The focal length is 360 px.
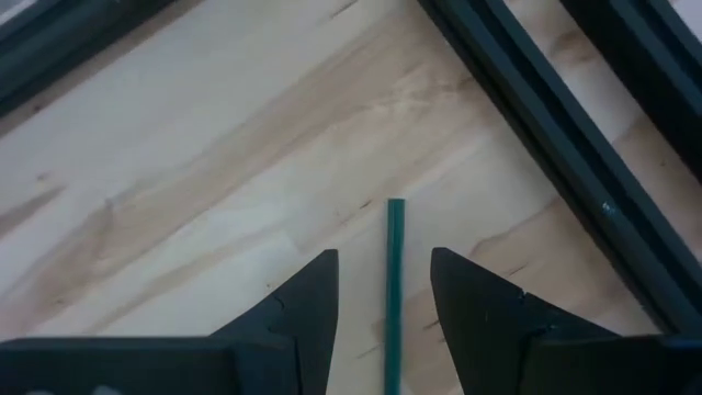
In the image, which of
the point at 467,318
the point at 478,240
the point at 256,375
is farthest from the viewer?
the point at 478,240

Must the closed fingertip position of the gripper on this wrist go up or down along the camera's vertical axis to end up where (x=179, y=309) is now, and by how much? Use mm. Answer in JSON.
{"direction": "down", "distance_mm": 34}

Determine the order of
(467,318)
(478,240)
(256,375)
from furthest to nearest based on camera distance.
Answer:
1. (478,240)
2. (467,318)
3. (256,375)

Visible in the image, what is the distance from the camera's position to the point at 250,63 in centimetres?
17.4

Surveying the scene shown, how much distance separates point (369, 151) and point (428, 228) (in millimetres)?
46

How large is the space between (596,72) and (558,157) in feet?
0.150

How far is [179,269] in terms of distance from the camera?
0.170 meters

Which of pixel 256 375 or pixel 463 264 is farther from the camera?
pixel 463 264

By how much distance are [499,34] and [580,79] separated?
44 mm

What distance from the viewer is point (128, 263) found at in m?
0.170

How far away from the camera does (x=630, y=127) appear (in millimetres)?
161

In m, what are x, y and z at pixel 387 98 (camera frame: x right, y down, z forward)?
(0.017, -0.049, 0.171)

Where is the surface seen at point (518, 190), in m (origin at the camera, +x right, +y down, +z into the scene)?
(0.078, -0.004, 0.167)

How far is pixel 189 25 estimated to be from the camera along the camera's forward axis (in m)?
0.176

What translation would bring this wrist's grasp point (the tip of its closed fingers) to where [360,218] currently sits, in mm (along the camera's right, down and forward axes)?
(-7, -9, 59)

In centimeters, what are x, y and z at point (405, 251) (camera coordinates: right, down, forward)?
(2.5, 2.5, 16.7)

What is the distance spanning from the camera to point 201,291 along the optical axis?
16.9 cm

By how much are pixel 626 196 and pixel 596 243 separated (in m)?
0.025

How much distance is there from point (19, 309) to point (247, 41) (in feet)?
0.560

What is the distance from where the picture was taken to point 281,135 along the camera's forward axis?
0.172 meters

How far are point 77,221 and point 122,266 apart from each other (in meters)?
0.032

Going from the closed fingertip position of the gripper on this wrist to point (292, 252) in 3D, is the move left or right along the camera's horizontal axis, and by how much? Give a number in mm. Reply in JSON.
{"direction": "left", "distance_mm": 39}

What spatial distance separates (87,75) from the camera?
17.6 centimetres

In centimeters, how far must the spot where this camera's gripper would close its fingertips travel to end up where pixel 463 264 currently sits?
2.5

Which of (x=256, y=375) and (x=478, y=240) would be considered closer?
(x=256, y=375)

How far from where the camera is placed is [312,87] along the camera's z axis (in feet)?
0.567

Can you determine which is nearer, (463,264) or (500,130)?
(463,264)
